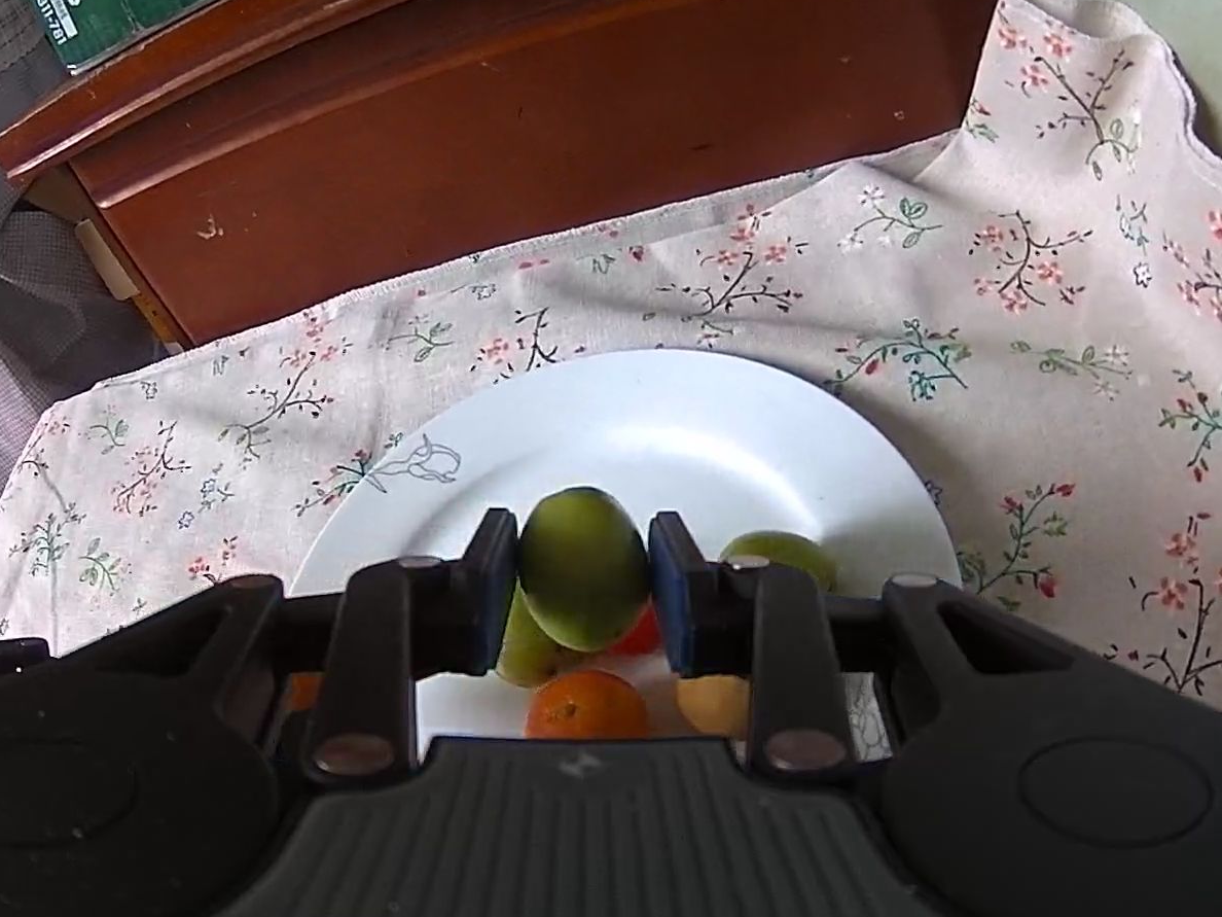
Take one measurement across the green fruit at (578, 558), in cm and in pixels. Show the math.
Actual size ≈ 3.0 cm
Endpoints: (557, 493), (608, 646)
Size in the image = √((608 − 557)² + (646 − 493)²) = 161 px
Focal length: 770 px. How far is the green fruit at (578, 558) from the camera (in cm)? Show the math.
Depth = focal length × actual size / size in the image = 770 × 3.0 / 161 = 14.3 cm
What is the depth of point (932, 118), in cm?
29.6
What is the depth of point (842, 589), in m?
0.191
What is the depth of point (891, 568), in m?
0.187
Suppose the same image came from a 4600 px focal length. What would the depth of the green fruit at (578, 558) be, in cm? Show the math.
Depth = focal length × actual size / size in the image = 4600 × 3.0 / 161 = 85.7 cm
